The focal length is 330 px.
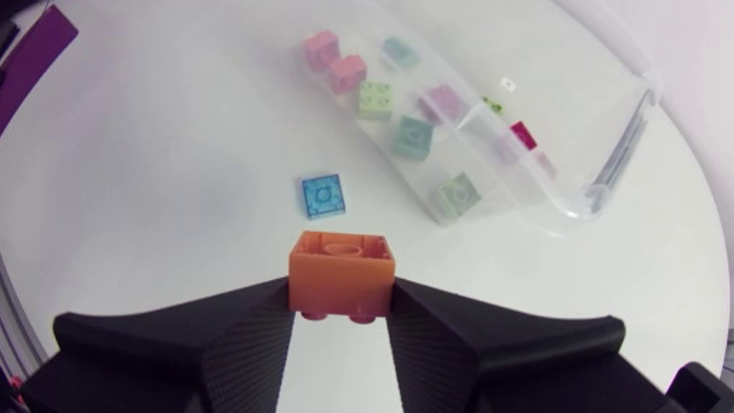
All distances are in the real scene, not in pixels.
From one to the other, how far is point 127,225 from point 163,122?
11.6 cm

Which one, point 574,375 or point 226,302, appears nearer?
point 574,375

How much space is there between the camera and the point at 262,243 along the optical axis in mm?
271

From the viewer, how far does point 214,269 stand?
262 millimetres

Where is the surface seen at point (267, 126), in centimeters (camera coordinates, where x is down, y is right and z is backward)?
(-7.8, -9.6, -29.9)

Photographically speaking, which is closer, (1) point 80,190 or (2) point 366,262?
(2) point 366,262

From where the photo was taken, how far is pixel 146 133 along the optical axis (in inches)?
11.24

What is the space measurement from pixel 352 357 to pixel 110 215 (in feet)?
0.916

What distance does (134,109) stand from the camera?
0.291 metres

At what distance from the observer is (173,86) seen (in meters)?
0.302

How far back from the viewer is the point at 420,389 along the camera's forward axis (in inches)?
2.61

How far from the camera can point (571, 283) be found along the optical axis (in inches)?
11.34

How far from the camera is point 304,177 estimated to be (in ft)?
0.949

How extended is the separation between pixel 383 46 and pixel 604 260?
0.341 metres

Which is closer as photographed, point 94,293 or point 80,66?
point 94,293

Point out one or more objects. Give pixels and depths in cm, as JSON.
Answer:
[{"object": "orange brick", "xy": [342, 266], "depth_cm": 8.8}]

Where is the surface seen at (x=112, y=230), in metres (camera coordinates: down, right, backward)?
(0.027, -0.259, -0.257)

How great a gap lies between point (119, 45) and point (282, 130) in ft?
0.994
